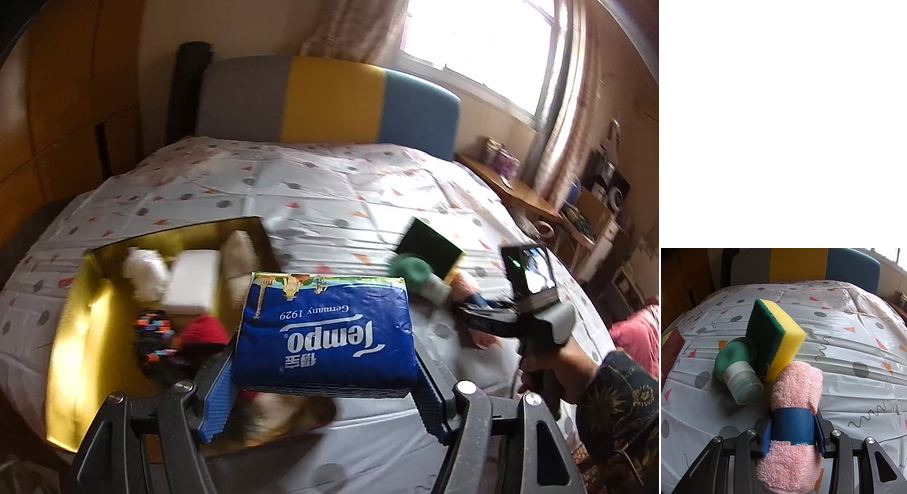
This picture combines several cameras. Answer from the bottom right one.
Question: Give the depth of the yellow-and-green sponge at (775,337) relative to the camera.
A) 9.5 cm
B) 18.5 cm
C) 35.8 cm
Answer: A

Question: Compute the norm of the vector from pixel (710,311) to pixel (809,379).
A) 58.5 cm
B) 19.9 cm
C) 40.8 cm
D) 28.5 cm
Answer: C

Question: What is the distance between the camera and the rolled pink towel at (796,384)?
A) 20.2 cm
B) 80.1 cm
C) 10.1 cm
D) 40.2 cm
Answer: C

